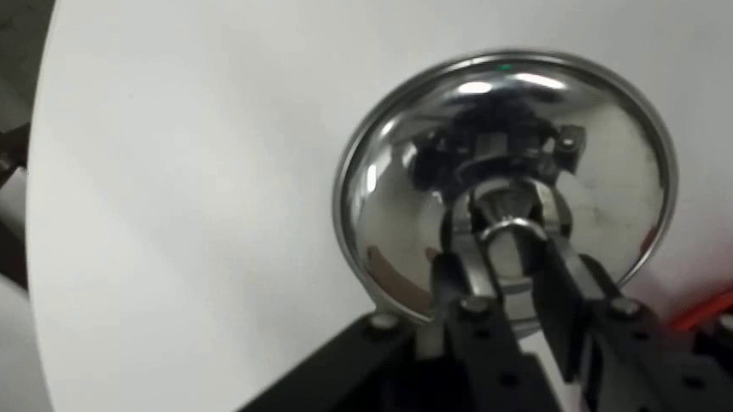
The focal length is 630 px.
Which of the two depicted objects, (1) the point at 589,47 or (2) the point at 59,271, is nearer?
(1) the point at 589,47

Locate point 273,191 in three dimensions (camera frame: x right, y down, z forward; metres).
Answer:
(-0.047, -0.007, 0.321)

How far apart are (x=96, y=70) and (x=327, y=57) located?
0.383 ft

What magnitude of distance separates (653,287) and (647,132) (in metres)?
0.15

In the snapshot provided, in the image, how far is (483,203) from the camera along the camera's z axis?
17.6 cm

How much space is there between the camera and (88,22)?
31.0cm

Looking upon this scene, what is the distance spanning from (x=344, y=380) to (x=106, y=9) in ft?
0.87

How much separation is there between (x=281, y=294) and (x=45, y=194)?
0.450 feet

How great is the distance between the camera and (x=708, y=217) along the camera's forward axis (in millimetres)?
291

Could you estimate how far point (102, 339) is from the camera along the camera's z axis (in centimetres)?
36.8

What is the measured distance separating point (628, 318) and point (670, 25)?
194mm

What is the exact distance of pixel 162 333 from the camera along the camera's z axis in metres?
0.36

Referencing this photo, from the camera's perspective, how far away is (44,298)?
366 mm

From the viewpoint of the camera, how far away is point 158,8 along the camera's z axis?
30.2cm

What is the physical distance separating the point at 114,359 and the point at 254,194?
138 mm

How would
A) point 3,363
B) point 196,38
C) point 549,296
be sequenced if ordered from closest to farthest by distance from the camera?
point 549,296
point 196,38
point 3,363

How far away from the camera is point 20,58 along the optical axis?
1.12m

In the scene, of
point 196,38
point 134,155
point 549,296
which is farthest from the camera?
point 134,155

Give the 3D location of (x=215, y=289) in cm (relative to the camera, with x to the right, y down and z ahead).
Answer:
(-8.2, 4.6, 34.5)

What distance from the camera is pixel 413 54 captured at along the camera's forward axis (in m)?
0.29

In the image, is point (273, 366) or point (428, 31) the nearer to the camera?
point (428, 31)

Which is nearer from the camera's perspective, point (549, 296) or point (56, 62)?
point (549, 296)

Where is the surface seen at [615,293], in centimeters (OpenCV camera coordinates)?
(5.4, 1.9, 13.4)
